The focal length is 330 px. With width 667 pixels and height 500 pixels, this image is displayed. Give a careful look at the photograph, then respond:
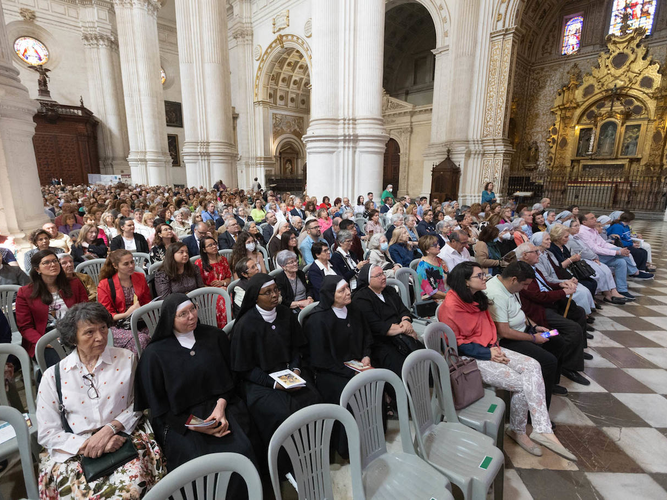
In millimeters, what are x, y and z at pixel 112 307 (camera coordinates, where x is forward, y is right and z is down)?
(3013, -2084, 543)

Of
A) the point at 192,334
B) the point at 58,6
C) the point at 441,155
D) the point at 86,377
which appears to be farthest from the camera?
the point at 58,6

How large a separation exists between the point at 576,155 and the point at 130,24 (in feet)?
72.5

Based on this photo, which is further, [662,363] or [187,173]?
[187,173]

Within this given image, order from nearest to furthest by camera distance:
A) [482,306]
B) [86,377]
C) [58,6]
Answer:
[86,377] → [482,306] → [58,6]

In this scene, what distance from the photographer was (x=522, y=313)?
117 inches

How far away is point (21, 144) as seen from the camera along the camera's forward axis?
17.1 feet

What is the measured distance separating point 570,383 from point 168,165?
18.9 meters

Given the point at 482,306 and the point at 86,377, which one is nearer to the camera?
the point at 86,377

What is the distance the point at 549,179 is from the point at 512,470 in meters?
17.5

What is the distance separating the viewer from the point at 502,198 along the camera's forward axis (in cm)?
1347

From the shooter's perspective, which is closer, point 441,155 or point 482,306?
point 482,306

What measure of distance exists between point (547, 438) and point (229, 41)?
23.5 meters

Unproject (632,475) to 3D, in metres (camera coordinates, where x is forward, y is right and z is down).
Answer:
(2.29, 2.00, 1.51)

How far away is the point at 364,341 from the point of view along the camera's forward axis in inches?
105

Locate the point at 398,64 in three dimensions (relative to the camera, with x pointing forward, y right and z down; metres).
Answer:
(20.66, 4.01, -11.53)

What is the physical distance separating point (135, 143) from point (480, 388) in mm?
18909

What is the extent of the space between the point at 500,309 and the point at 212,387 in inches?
92.8

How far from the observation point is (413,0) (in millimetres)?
14070

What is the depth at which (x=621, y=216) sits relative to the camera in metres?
6.57

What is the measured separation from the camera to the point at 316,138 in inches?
390

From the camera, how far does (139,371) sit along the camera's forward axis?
1911 mm

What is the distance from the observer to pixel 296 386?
7.12 ft
